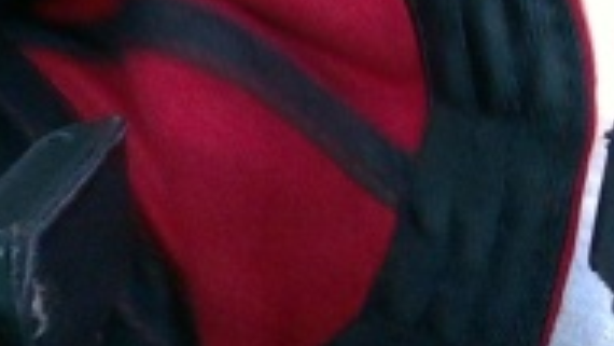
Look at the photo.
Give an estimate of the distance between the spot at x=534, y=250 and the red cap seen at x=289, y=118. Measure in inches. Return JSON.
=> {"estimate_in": 1.9}
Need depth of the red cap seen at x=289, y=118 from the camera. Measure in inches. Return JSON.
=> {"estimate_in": 5.0}
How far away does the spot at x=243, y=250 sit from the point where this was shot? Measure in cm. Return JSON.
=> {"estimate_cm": 12.4}
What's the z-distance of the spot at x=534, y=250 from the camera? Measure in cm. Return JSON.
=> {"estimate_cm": 9.9}
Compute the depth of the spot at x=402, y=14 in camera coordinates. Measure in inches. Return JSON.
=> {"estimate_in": 4.5}
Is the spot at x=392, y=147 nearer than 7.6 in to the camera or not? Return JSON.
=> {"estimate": true}
